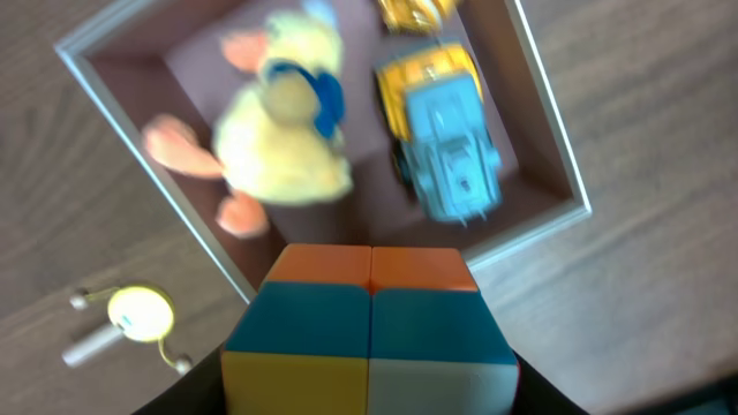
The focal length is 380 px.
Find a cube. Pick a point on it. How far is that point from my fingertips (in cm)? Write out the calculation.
Where the fingertips would meet: pixel (367, 341), depth ≈ 9.5 cm
Cube: pixel (369, 334), depth ≈ 6.7 cm
Ahead = object depth − fingertip depth = 6.7 − 9.5 = -2.8 cm
Right of the fingertips ≈ 0.1 cm
Down from the fingertips ≈ -1.1 cm
Distance = √(ahead² + right² + down²) = √((-2.8)² + 0.1² + (-1.1)²) = 3.0 cm
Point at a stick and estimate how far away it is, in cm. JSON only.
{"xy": [137, 314], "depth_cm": 30.9}
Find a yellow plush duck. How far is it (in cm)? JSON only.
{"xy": [283, 140], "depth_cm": 20.6}
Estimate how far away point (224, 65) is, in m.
0.253
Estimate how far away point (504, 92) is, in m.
0.230
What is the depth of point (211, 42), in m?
0.248
